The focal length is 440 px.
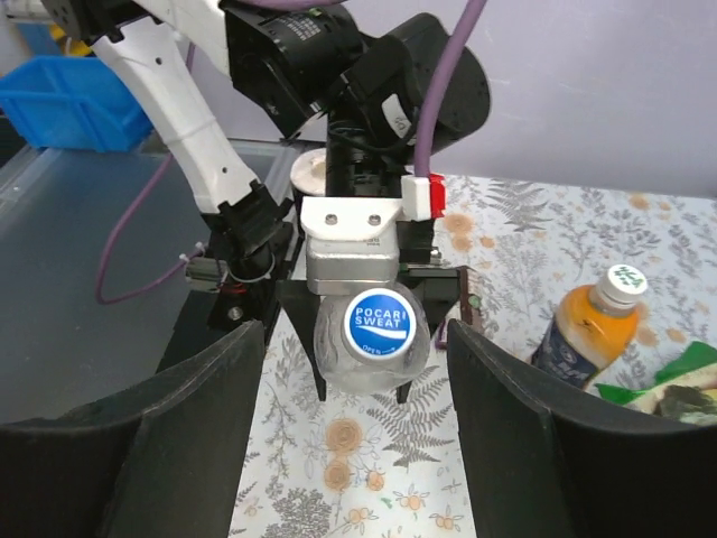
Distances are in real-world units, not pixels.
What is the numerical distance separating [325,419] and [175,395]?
43.1 cm

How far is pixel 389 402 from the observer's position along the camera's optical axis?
50.2 centimetres

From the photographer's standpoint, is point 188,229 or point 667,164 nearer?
point 188,229

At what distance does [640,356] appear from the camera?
53.1 centimetres

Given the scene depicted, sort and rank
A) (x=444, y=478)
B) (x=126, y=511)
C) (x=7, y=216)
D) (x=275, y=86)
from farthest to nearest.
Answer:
1. (x=7, y=216)
2. (x=444, y=478)
3. (x=275, y=86)
4. (x=126, y=511)

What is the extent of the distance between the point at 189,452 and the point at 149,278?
0.603m

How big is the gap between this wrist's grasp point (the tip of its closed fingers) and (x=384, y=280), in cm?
5.0

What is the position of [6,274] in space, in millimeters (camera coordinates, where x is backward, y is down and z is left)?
(-637, 0, 517)

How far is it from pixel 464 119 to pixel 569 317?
21.2cm

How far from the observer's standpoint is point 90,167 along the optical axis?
79.2cm

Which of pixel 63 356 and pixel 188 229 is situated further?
pixel 188 229

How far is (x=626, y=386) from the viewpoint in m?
0.507

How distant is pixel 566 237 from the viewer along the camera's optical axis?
0.656 m

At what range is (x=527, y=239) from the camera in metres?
0.655

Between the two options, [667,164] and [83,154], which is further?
[83,154]

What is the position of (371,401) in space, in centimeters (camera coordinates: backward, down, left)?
(-50.4, 14.6, -1.4)

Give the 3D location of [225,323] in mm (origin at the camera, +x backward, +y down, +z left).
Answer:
(-570, 64, 173)

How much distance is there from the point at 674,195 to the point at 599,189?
0.167 meters

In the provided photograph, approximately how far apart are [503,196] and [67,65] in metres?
0.855

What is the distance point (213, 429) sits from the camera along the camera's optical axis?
3.86 inches

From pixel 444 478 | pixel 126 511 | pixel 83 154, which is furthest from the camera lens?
pixel 83 154

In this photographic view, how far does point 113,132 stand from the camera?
78.0 cm

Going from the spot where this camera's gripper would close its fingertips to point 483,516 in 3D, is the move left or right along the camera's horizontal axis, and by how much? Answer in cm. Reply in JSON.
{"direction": "right", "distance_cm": 3.2}

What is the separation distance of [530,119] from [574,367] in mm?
472

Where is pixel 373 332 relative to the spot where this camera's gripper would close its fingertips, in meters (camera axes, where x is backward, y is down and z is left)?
(-0.023, 0.004, -0.007)

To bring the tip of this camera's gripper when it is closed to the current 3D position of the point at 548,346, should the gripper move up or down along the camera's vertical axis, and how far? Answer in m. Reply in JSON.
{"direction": "down", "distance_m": 0.049}

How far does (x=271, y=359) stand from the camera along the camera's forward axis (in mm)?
540
